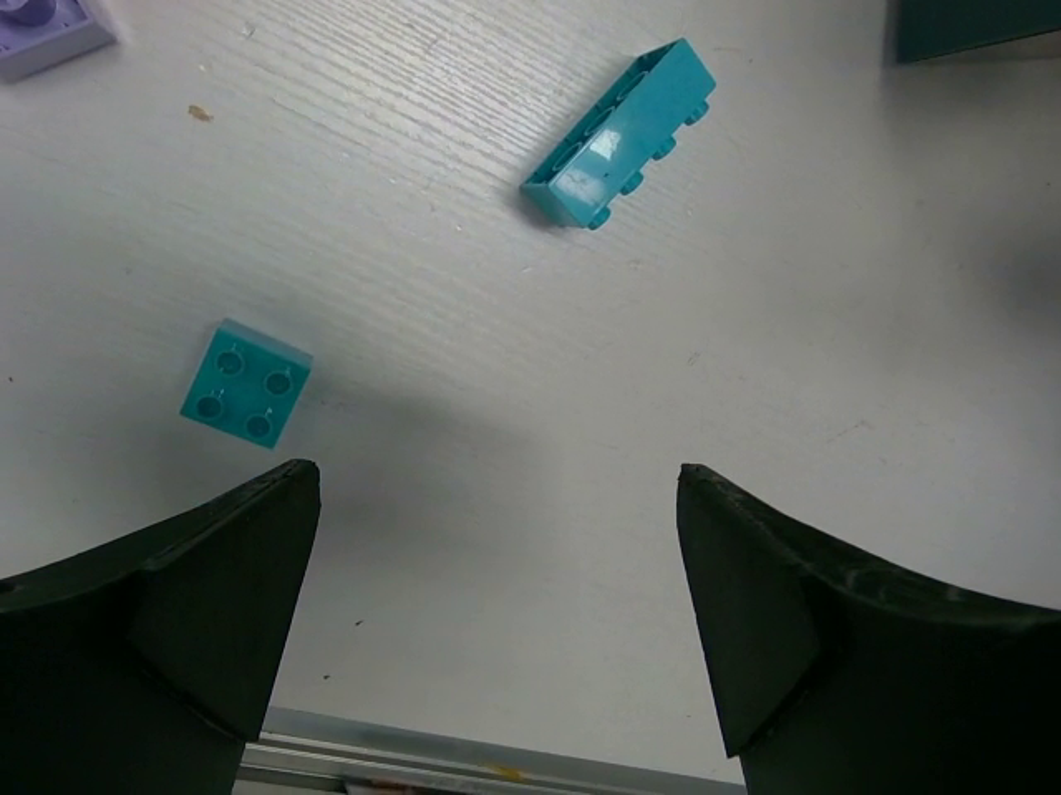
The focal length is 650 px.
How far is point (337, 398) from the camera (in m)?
0.239
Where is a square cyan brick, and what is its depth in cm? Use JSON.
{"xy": [252, 376], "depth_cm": 20.9}
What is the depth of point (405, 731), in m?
0.292
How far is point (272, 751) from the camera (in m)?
0.277
